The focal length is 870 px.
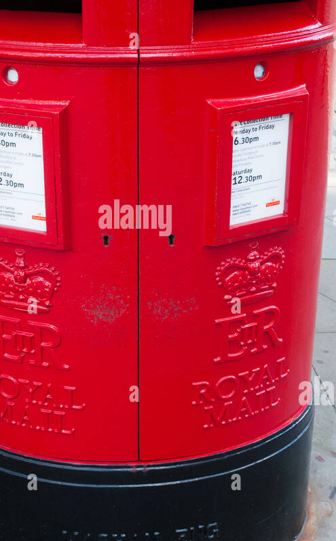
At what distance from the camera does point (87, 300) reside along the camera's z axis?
239cm

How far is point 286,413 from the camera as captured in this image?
281 cm

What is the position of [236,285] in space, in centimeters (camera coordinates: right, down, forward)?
(19, 4, 247)

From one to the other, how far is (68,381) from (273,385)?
0.64m

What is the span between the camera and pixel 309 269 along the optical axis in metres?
2.70

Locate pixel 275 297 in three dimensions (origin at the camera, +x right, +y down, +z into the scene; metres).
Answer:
(0.32, 0.08, 2.58)

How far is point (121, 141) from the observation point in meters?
2.21

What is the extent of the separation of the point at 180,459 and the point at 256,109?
1.06 metres

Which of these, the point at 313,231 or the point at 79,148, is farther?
the point at 313,231

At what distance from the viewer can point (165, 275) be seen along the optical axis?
2385 millimetres

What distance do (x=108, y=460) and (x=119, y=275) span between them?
60 cm

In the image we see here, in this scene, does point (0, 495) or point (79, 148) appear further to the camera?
point (0, 495)

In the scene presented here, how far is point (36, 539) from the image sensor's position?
273 centimetres

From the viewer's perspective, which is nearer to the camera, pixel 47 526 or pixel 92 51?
pixel 92 51

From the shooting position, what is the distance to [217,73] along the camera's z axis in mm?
2186

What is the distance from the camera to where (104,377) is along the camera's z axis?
97.8 inches

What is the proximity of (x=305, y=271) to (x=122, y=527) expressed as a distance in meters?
0.95

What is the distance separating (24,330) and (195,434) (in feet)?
1.96

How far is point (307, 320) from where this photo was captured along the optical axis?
9.14ft

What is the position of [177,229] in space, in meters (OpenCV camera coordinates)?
(0.03, -0.11, 2.34)

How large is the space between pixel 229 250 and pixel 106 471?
76cm
